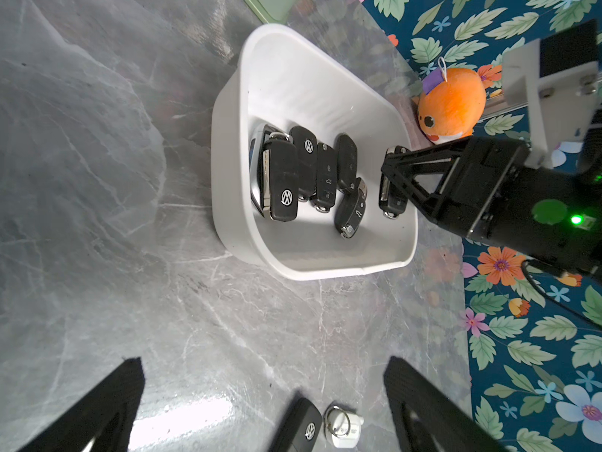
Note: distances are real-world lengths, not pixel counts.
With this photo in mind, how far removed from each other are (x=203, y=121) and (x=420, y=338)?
1.513 feet

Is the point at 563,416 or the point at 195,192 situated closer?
the point at 195,192

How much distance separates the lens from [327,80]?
0.743 feet

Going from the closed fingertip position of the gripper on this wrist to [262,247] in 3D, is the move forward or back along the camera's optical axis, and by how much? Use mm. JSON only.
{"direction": "forward", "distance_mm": 50}

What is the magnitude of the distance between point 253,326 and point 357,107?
0.745 ft

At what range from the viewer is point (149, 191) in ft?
0.520

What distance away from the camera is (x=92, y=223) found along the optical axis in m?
0.135

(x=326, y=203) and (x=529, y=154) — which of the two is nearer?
(x=529, y=154)

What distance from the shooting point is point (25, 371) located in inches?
4.30

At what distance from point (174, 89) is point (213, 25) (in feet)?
0.245

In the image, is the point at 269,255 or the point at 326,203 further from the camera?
the point at 326,203

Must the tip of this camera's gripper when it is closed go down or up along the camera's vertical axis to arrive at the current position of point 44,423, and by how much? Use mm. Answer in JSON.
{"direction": "down", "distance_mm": 44}

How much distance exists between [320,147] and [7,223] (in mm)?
243

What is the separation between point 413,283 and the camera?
45.6 centimetres

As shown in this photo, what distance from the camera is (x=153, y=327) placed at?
0.506ft

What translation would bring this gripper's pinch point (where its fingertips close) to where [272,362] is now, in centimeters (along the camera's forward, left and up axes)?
(12.8, 1.5, -6.3)

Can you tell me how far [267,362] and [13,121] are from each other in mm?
227

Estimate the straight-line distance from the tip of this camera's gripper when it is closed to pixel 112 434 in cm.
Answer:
5.3

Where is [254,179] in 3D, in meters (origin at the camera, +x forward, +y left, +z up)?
(0.209, 0.041, 0.036)

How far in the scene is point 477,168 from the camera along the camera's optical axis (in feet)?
0.583

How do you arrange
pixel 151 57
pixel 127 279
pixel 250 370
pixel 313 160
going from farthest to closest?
pixel 313 160 > pixel 250 370 > pixel 151 57 > pixel 127 279

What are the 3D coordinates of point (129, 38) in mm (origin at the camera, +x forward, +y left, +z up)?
(158, 116, 119)

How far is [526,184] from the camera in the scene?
170mm

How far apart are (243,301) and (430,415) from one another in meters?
0.156

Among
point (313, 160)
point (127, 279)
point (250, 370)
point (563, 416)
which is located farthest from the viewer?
point (563, 416)

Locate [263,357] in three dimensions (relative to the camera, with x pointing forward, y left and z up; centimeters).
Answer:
(21.6, 3.3, -10.7)

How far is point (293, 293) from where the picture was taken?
9.75 inches
